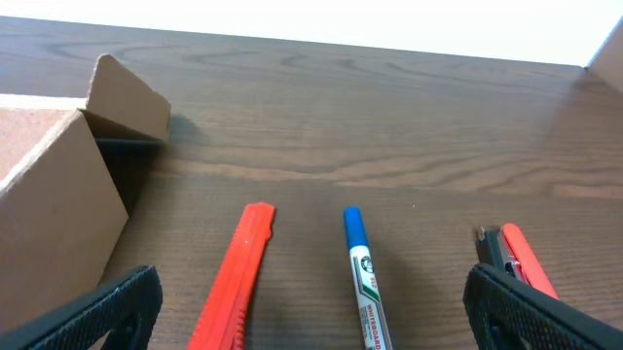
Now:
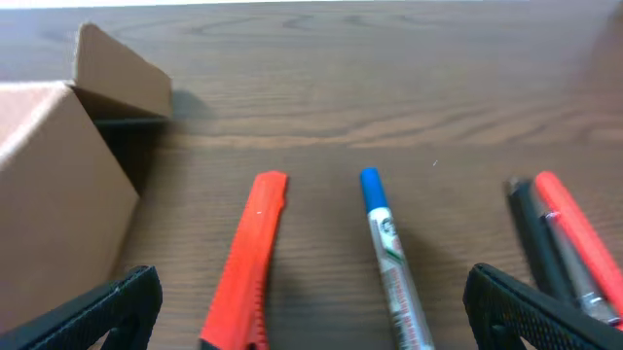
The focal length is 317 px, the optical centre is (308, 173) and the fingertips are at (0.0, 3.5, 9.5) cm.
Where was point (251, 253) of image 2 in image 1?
[236, 281]
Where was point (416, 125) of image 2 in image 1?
[398, 169]
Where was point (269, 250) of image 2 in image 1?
[253, 280]
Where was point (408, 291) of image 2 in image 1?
[382, 327]
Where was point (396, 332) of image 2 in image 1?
out of view
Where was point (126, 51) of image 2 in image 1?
[135, 80]
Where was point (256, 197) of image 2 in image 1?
[244, 227]
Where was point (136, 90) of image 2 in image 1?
[139, 115]
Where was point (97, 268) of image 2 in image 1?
[84, 283]
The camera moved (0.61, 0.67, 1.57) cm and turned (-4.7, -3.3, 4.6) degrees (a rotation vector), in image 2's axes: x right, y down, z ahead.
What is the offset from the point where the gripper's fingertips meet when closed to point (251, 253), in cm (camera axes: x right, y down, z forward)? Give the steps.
In image 1: (236, 281)
Lens distortion: small
Corrected for the turn = (236, 281) rotated by (4.7, 3.3, -4.6) degrees = (264, 256)
Disparity in x = 264 - 251 = 13 px
Pixels from centre = 264 - 308 = -44 px
Depth = (focal length * move right - pixels from centre * move ahead) / disparity = (317 * 0.61 - (-44) * 1.57) / 13 = (193.37 - (-69.08)) / 13 = 262.45 / 13 = 20.2 cm
Right of the camera = (x - centre x) * depth / focal length = (251 - 308) * 20.2 / 317 = -3.6 cm
Down from the camera = (y - centre y) * depth / focal length = (253 - 173) * 20.2 / 317 = 5.1 cm
Offset = (right, down, depth) - fingertips = (-3.6, 5.1, 20.2) - (0.0, 3.5, 9.5) = (-3.6, 1.6, 10.7) cm
Would closing now pinch that exact spot? no
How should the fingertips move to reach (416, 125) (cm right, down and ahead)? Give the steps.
In image 1: (398, 169)
Lens distortion: small
Corrected for the turn = (398, 169) rotated by (4.7, 3.3, -4.6) degrees = (417, 134)
Disparity in y = 134 - 125 = 9 px, too small to triangulate
Depth by eye ≈ 29.8 cm
Right of the camera = (x - centre x) * depth / focal length = (416 - 308) * 29.8 / 317 = 10.2 cm
Down from the camera = (y - centre y) * depth / focal length = (125 - 173) * 29.8 / 317 = -4.5 cm
Offset = (right, down, depth) - fingertips = (10.2, -4.5, 29.8) - (0.0, 3.5, 9.5) = (10.2, -8.0, 20.3) cm
Would closing now pinch that exact spot? no
